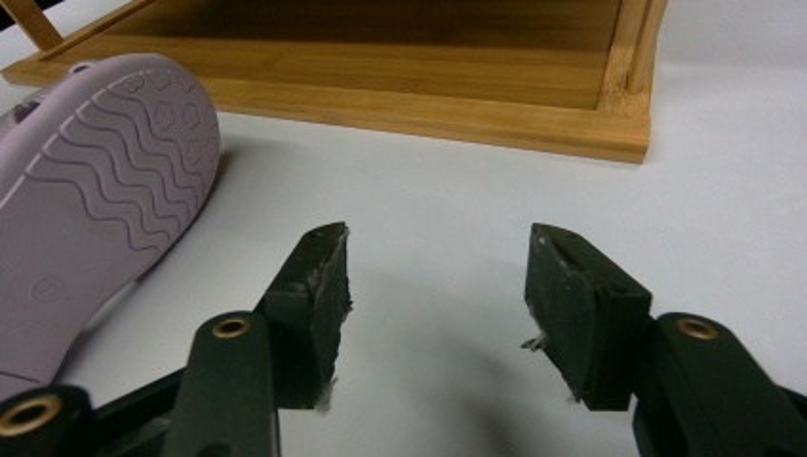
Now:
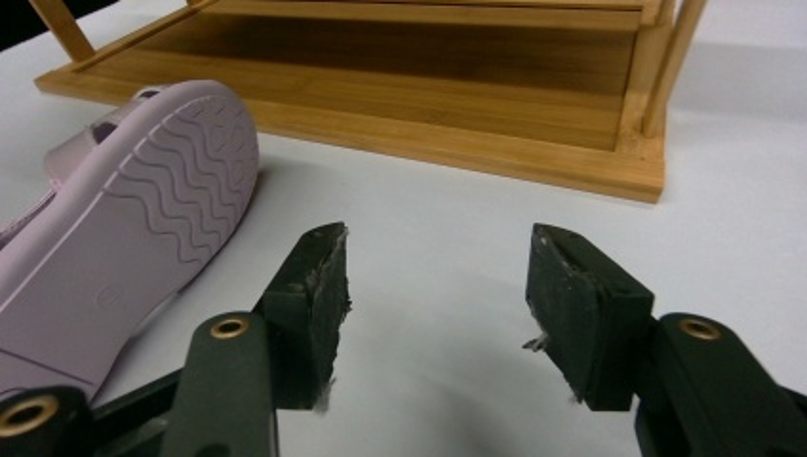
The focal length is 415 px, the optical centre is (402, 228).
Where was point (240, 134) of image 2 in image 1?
[194, 111]
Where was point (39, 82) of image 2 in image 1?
[5, 74]
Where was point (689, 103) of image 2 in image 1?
[681, 55]
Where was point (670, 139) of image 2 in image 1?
[658, 94]
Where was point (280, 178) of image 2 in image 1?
[247, 158]
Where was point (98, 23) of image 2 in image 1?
[67, 11]
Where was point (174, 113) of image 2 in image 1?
[106, 88]
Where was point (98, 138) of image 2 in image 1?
[19, 118]
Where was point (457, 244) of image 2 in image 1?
[428, 217]
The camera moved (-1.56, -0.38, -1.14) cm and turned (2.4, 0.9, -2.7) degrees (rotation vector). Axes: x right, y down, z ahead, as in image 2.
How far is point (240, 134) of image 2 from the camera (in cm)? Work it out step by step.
In image 1: (194, 111)
Lens distortion: small
With the camera's turn undone = (194, 111) rotated by (-2.4, -0.9, 2.7) degrees = (194, 119)
Shift in x = 194 - 240 = -46 px
Pixels from centre = 194 - 402 = -208 px
Depth = (focal length * move right - pixels from centre * move ahead) / shift = (415 * (-1.56) - (-208) * (-1.14)) / (-46) = (-647.4 - 237.12) / (-46) = -884.52 / (-46) = 19.2 cm
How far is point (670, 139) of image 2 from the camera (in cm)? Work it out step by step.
In image 1: (658, 94)
Lens distortion: small
With the camera's turn undone = (658, 94) rotated by (-2.4, -0.9, 2.7) degrees = (652, 126)
Shift in x = 652 - 670 = -18 px
Pixels from centre = 652 - 402 = 250 px
Depth = (focal length * move right - pixels from centre * move ahead) / shift = (415 * (-1.56) - 250 * (-1.14)) / (-18) = (-647.4 - (-285)) / (-18) = -362.4 / (-18) = 20.1 cm
